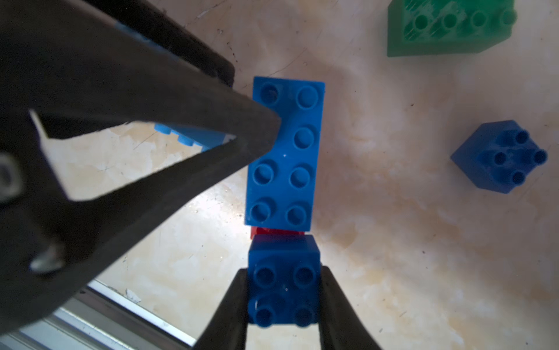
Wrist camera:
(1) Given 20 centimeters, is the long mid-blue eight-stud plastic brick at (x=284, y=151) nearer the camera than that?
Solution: yes
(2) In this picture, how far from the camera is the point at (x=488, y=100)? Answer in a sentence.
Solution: From where the picture was taken, the point at (x=488, y=100) is about 14 centimeters away.
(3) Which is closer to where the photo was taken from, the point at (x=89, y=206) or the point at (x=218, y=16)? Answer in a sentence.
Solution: Of the point at (x=89, y=206) and the point at (x=218, y=16), the one in front from the camera's view is the point at (x=89, y=206).
